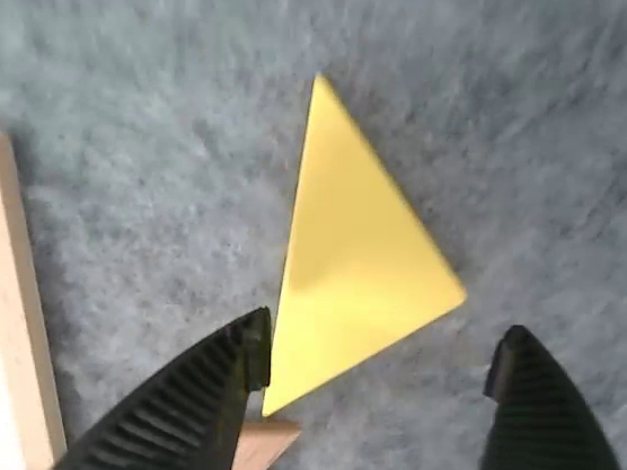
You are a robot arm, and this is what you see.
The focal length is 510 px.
<question>Need depth of pixel (617, 65) from the camera. Give it in centimetres. A rough figure will do. Leave out the unit.</question>
<answer>12</answer>
<question>Give an estimate of the distance between pixel (100, 369) and pixel (38, 436). Give it in centimetres. A rough figure will do. Leave out the unit.</question>
<answer>3</answer>
<question>Which one's nearer, pixel (158, 408) or pixel (74, 228)?</question>
<answer>pixel (158, 408)</answer>
<question>What is the depth value of pixel (38, 436) in centimetres? A rough figure will do. Leave out the unit.</question>
<answer>15</answer>
<question>Please report the distance between the lens and pixel (418, 73). Give it in centimetres. A rough figure will do. Leave out the unit.</question>
<answer>12</answer>
<question>Hey, which is nearer the camera, pixel (389, 11) or pixel (100, 369)?</question>
<answer>pixel (389, 11)</answer>
